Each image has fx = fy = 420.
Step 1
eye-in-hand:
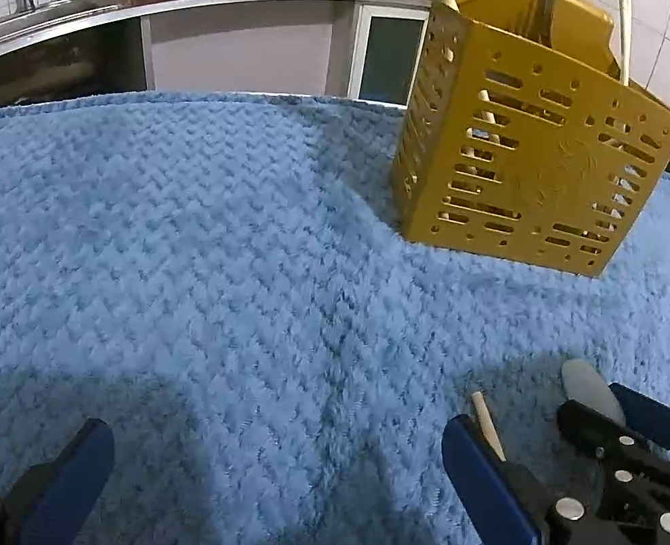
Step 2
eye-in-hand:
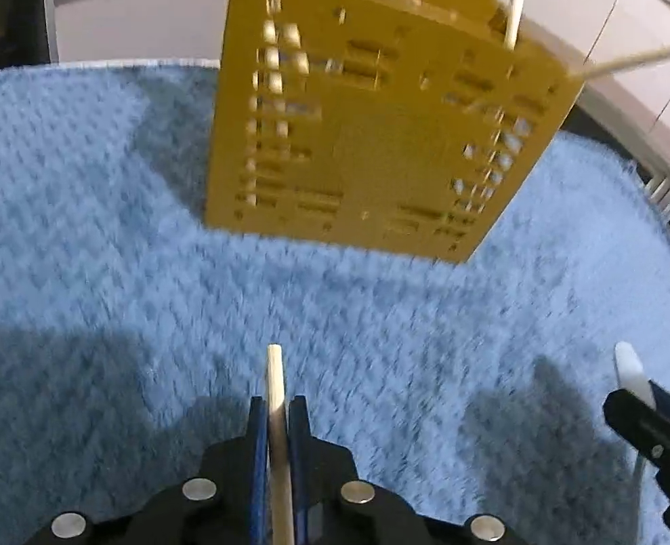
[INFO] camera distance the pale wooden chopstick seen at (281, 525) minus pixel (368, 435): -6.0 cm
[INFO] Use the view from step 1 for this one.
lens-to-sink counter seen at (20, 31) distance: 57.2 cm
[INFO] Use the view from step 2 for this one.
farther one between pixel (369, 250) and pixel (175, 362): pixel (369, 250)
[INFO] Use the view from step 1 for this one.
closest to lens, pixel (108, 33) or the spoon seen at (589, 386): the spoon seen at (589, 386)
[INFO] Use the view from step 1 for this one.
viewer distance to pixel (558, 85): 16.5 cm
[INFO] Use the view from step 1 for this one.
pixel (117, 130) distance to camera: 28.1 cm
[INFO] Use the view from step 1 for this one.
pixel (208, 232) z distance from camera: 21.6 cm
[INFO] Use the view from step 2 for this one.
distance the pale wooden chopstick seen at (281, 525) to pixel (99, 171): 20.3 cm
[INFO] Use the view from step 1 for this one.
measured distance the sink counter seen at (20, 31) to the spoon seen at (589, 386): 102.4 cm
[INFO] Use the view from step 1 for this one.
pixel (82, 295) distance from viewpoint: 17.4 cm
